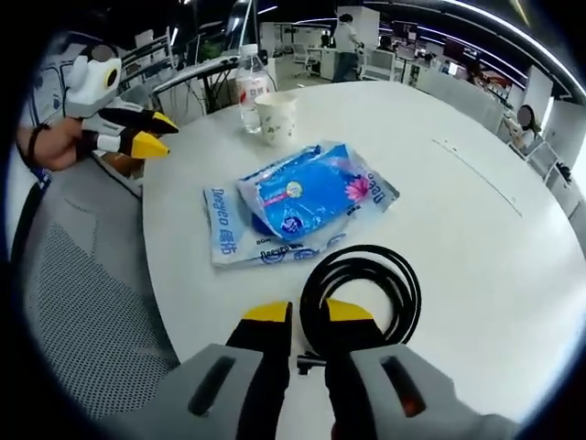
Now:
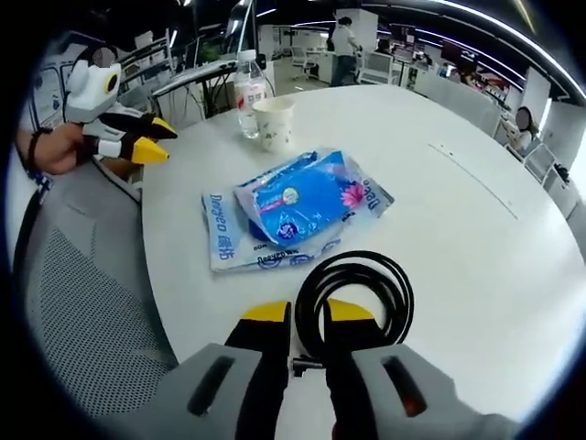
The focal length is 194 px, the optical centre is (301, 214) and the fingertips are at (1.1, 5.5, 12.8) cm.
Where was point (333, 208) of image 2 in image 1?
[338, 201]
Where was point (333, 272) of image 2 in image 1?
[339, 267]
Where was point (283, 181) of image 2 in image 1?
[286, 174]
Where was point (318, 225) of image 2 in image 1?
[322, 218]
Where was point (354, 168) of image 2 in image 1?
[358, 162]
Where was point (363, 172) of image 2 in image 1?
[367, 166]
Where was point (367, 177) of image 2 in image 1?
[372, 171]
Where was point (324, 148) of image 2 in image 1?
[327, 142]
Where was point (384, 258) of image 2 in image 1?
[390, 253]
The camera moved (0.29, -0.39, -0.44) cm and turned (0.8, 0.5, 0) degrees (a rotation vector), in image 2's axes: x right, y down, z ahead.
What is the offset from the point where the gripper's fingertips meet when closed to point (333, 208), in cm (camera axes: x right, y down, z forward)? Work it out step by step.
Same point in image 1: (338, 201)
Lens distortion: small
With the camera's turn undone = (338, 201) rotated by (-0.8, -0.5, 0) degrees = (336, 204)
Disparity in y = 204 - 208 = -4 px, too small to triangulate
Depth ≈ 22.0 cm
Right of the camera = (x - centre x) × depth / focal length = (333 - 301) × 22.0 / 194 = 3.6 cm
Down from the camera = (y - centre y) × depth / focal length = (208 - 214) × 22.0 / 194 = -0.7 cm
From the fingertips = (right, down, depth) - fingertips = (3.6, -0.7, 22.0) - (1.1, 5.5, 12.8) = (2.5, -6.2, 9.2) cm
Would the fingertips close on that exact spot? no
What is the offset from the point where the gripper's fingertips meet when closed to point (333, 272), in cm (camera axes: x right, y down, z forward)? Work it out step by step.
Same point in image 1: (339, 267)
Lens distortion: small
With the camera's turn undone = (339, 267) rotated by (-0.8, -0.5, 0) degrees = (337, 270)
Disparity in x = 337 - 333 = 4 px, too small to triangulate
Depth ≈ 17.6 cm
Right of the camera ≈ 3.1 cm
Down from the camera ≈ 5.5 cm
From the fingertips = (right, down, depth) - fingertips = (3.1, 5.5, 17.6) - (1.1, 5.5, 12.8) = (2.0, 0.0, 4.8) cm
Would the fingertips close on that exact spot? no
